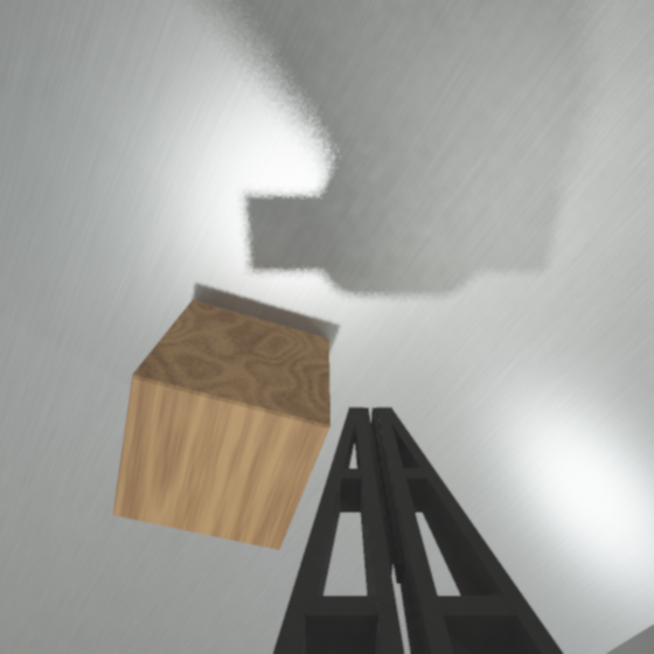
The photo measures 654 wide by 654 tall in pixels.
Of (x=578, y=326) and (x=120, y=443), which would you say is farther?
(x=120, y=443)

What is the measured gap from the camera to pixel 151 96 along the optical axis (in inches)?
4.91

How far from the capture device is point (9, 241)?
0.14 meters

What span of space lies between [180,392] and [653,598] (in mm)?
294

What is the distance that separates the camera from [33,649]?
0.832 feet

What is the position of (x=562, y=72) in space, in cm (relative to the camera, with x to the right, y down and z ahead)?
(7.1, -7.7, 12.3)

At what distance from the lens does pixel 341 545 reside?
0.21 meters

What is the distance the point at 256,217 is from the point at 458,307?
0.08 metres

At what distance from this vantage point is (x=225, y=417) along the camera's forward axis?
0.11m

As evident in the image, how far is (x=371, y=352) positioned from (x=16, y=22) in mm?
152

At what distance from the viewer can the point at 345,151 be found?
13.2 cm

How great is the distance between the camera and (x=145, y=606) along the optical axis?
235 mm

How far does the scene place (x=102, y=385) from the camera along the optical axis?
17.0 centimetres

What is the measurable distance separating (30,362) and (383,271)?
146 millimetres

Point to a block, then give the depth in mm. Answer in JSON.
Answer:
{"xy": [224, 426], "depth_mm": 112}

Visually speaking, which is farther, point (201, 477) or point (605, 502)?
point (605, 502)

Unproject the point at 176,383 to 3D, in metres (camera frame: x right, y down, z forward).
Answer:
(-0.040, 0.015, 0.108)

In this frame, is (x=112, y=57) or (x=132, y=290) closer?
(x=112, y=57)
